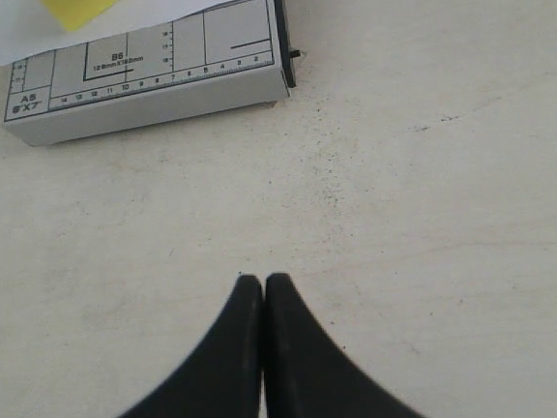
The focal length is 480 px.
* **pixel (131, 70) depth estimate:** 28.3 cm
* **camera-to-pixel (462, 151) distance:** 26.2 cm
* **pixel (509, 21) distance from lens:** 28.2 cm
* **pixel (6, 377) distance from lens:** 27.4 cm
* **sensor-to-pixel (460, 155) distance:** 26.2 cm
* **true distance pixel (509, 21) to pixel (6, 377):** 35.6 cm
